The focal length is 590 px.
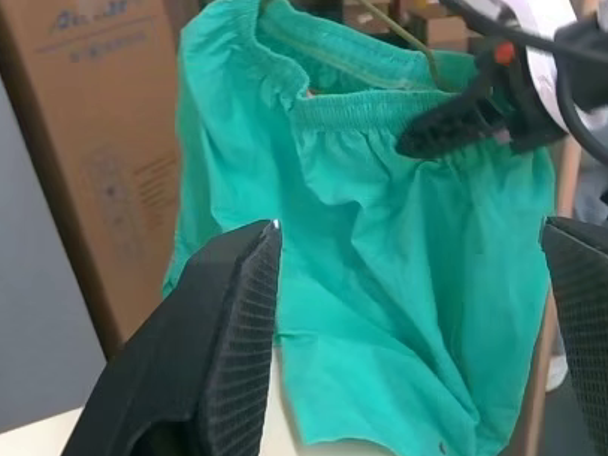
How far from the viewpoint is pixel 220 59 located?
37.9 centimetres

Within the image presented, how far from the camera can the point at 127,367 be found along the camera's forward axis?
6.9 centimetres

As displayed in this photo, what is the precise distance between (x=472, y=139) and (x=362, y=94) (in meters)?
0.075

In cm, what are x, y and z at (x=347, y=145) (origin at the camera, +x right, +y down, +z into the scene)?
(2.7, -5.1, 36.1)

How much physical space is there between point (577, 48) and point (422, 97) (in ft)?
0.341

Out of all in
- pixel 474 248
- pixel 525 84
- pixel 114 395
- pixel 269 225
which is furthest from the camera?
pixel 474 248

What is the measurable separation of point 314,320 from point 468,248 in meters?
0.106

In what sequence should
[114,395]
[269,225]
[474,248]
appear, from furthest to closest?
[474,248] > [269,225] > [114,395]

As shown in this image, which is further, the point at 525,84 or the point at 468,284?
the point at 468,284

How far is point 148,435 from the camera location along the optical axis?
63mm

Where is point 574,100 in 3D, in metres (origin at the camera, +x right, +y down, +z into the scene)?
(0.127, -0.060, 0.262)

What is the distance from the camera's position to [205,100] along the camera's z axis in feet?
1.244

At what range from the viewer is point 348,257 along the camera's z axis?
1.271 ft

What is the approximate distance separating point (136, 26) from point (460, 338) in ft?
2.794

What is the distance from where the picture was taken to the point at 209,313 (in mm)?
74

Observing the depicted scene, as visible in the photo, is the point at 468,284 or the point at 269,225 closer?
the point at 269,225

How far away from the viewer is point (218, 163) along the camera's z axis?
39.1 centimetres

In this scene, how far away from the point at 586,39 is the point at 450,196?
0.130m

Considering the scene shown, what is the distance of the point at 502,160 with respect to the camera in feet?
1.079

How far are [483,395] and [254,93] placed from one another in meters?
0.249

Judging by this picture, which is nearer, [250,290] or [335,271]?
[250,290]

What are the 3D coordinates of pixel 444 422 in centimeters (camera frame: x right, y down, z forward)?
(8.6, 11.9, 36.1)

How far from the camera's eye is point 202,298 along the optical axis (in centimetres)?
7.7
